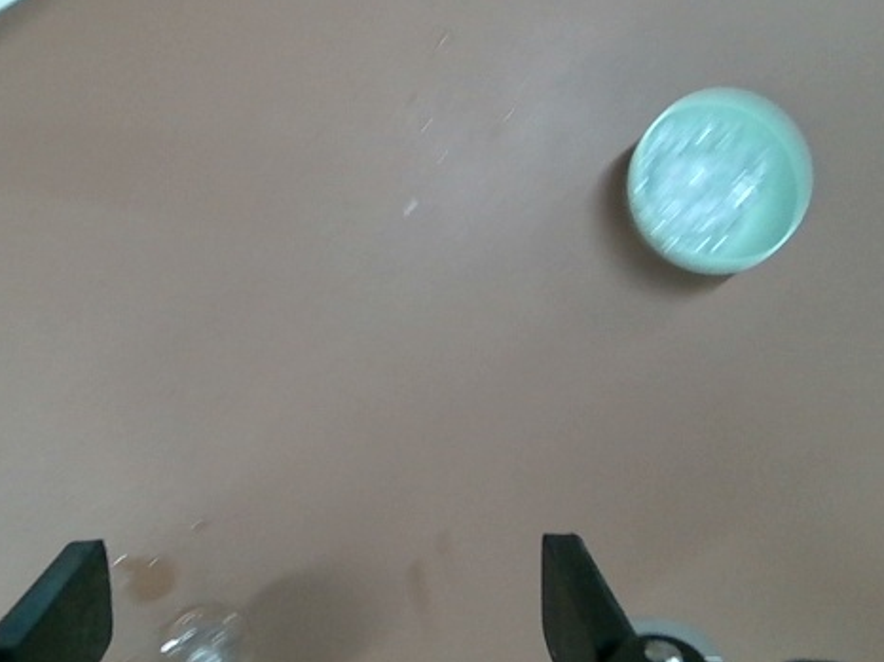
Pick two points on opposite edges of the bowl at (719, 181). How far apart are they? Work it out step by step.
Physical span ≈ 13.3 cm
Edge pixels: (653, 126), (787, 237)
Apparent span = sqrt((787 - 653)^2 + (237 - 126)^2) = 174 px
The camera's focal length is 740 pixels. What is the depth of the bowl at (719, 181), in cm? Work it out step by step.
Distance from the camera = focal length * physical span / apparent span = 740 * 13.3 / 174 = 56.6 cm
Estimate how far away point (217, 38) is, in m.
0.605
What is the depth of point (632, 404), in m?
0.590
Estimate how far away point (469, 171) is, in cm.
60.1
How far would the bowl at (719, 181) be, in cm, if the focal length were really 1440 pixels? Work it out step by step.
Distance from the camera = focal length * physical span / apparent span = 1440 * 13.3 / 174 = 110.1 cm
